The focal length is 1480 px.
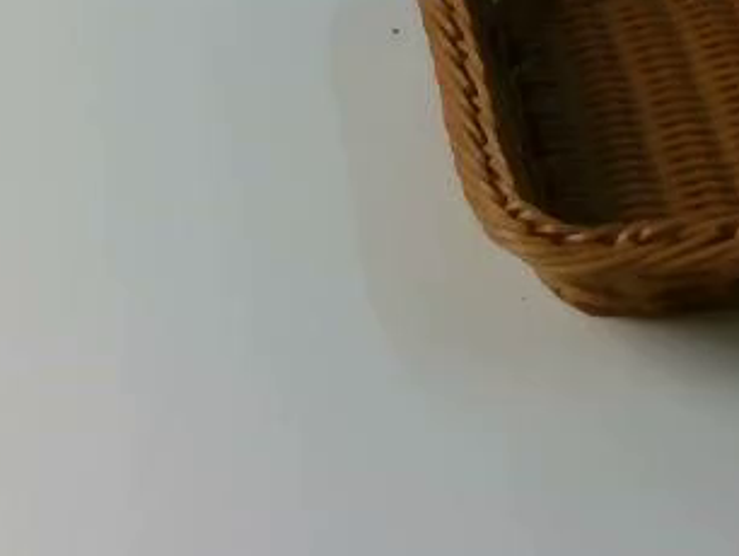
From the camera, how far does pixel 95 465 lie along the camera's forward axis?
1.532ft

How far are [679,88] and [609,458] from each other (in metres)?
0.15

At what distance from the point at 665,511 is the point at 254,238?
170mm

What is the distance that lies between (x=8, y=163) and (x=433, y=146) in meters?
0.16

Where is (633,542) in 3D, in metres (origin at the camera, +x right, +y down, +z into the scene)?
(0.076, 0.076, 0.438)

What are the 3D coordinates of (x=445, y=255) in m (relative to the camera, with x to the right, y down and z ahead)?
(0.026, -0.008, 0.509)

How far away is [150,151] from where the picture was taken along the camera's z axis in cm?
55.2

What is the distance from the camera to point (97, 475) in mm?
465

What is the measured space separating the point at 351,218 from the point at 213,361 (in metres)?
0.07

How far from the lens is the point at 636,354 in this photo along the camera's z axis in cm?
47.8

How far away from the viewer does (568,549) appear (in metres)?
0.44

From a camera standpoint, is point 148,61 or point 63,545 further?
point 148,61

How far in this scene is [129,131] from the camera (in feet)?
1.83

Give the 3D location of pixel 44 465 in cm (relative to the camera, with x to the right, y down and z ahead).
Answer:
(-10.2, 5.9, 46.8)

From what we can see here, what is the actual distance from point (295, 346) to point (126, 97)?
142mm

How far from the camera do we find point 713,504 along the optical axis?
0.44m

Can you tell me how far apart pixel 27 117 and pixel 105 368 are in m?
0.13

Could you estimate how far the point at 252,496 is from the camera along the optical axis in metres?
0.46

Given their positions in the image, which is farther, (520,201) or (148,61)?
(148,61)

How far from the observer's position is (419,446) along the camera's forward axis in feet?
1.52
